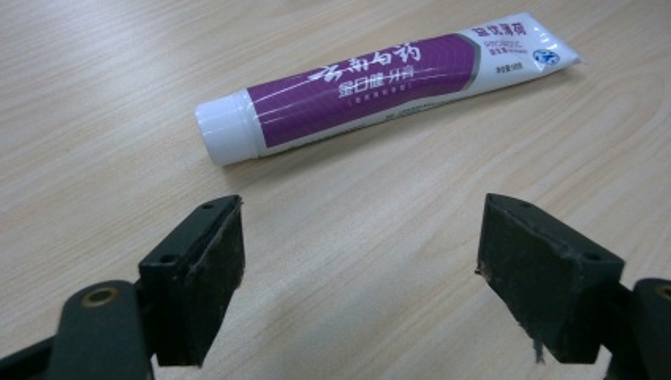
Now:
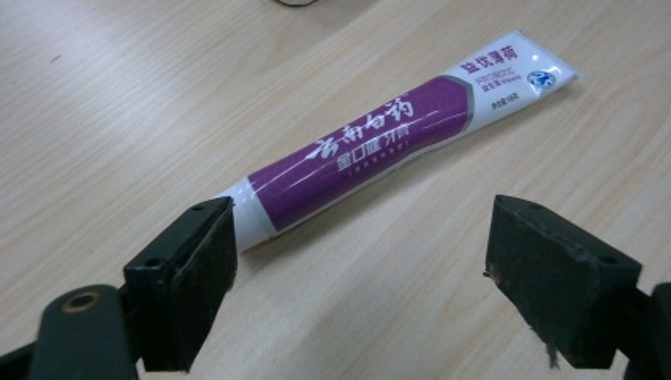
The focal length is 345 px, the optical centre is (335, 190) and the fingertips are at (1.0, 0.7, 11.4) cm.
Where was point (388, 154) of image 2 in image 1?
[389, 93]
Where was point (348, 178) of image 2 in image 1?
[348, 108]
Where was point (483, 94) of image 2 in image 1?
[489, 57]
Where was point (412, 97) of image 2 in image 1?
[421, 44]
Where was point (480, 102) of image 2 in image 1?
[485, 63]
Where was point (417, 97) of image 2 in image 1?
[426, 45]
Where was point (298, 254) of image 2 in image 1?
[284, 179]
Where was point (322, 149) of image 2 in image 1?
[326, 73]
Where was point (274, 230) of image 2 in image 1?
[265, 146]
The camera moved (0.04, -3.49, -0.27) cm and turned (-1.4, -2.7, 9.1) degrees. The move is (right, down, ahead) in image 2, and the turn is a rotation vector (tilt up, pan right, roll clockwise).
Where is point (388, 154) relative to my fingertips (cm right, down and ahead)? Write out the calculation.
In image 1: (389, 93)
Lens distortion: small
Corrected for the turn = (389, 93) rotated by (1.4, 2.7, -9.1) degrees = (389, 74)
Disparity in y = 74 - 154 = -80 px
Pixels from centre = 74 - 190 = -116 px
Depth = (focal length × move down - pixels from centre × move ahead) / disparity = (345 × (-3.49) - (-116) × (-0.27)) / (-80) = (-1204.05 - 31.32) / (-80) = -1235.37 / (-80) = 15.4 cm
Right of the camera = (x - centre x) × depth / focal length = (388 - 335) × 15.4 / 345 = 2.4 cm
Down from the camera = (y - centre y) × depth / focal length = (154 - 190) × 15.4 / 345 = -1.6 cm
From the fingertips = (right, down, depth) - fingertips = (2.4, -1.6, 15.4) - (1.0, 0.7, 11.4) = (1.4, -2.3, 4.0) cm
Between the fingers? no
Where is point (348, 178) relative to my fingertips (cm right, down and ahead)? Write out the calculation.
In image 1: (348, 108)
Lens distortion: small
Corrected for the turn = (348, 108) rotated by (1.4, 2.7, -9.1) degrees = (350, 97)
Disparity in y = 97 - 178 = -81 px
Pixels from centre = 97 - 190 = -93 px
Depth = (focal length × move down - pixels from centre × move ahead) / disparity = (345 × (-3.49) - (-93) × (-0.27)) / (-81) = (-1204.05 - 25.11) / (-81) = -1229.16 / (-81) = 15.2 cm
Right of the camera = (x - centre x) × depth / focal length = (348 - 335) × 15.2 / 345 = 0.6 cm
Down from the camera = (y - centre y) × depth / focal length = (178 - 190) × 15.2 / 345 = -0.5 cm
From the fingertips = (right, down, depth) - fingertips = (0.6, -0.5, 15.2) - (1.0, 0.7, 11.4) = (-0.4, -1.2, 3.8) cm
Between the fingers? no
